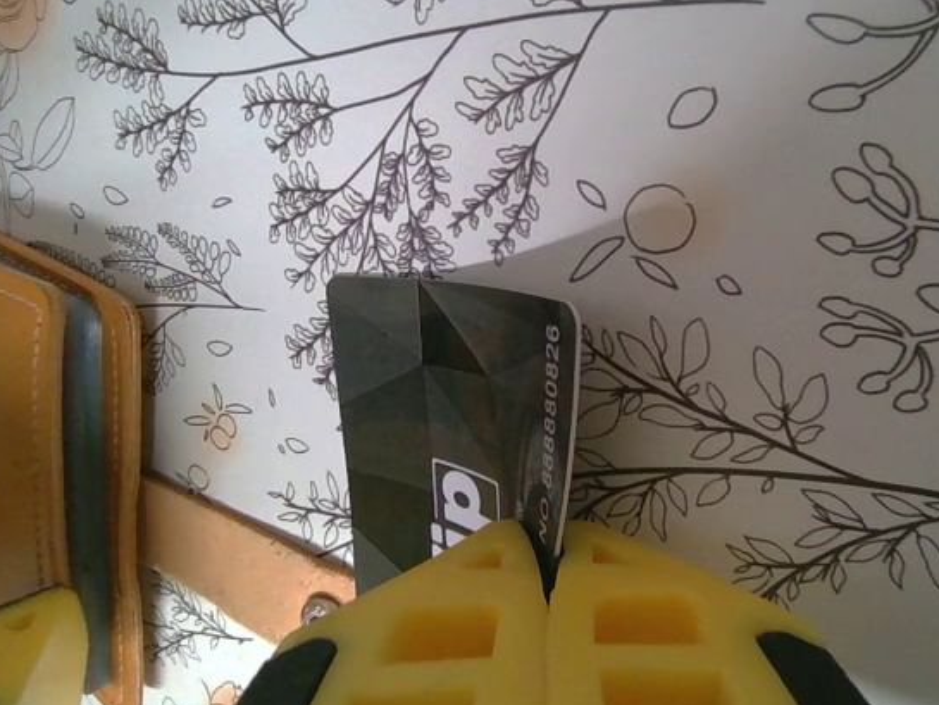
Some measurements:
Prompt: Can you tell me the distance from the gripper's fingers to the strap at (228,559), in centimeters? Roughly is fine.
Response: 8 centimeters, roughly.

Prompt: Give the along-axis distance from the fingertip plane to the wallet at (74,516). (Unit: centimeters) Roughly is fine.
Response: Roughly 3 centimeters.

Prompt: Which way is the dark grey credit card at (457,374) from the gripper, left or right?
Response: Hmm, left.

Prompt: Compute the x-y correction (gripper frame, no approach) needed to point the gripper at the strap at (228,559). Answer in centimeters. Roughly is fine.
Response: In the end effector's frame, pointing the fingers straight at the strap at (228,559) calls for a shift of 6 centimeters left and 3 centimeters down.

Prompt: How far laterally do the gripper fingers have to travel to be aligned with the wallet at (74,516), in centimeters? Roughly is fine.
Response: It's 9 centimeters left.

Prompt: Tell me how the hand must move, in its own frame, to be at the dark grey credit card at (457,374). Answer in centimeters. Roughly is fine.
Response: It's 1 centimeter left, 2 centimeters up and 1 centimeter forward.

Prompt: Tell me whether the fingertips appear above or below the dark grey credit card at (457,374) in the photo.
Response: In the photo, the fingertips are below the dark grey credit card at (457,374).

